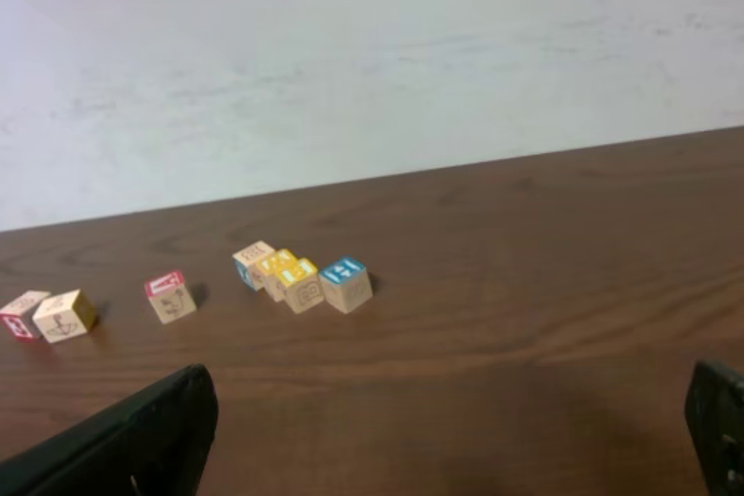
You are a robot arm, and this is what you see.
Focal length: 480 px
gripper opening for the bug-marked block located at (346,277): 4 cm
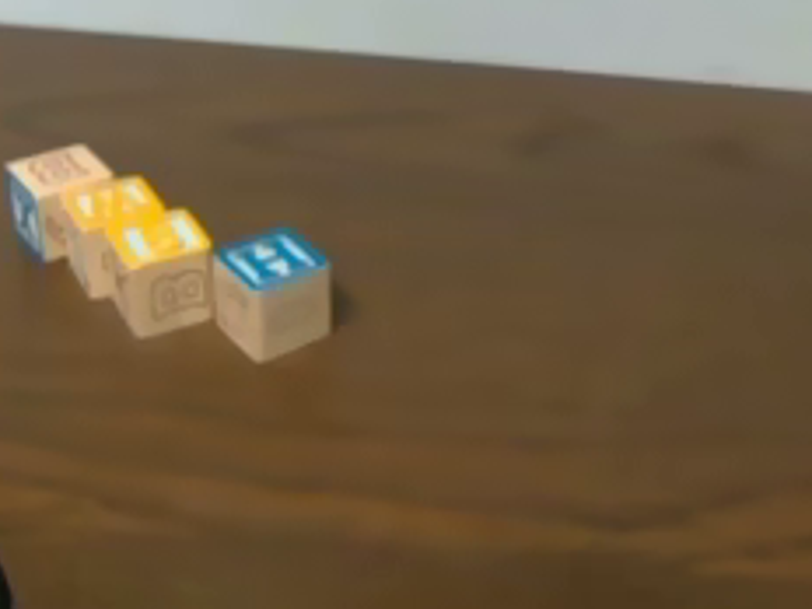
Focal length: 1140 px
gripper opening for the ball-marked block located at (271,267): 4 cm
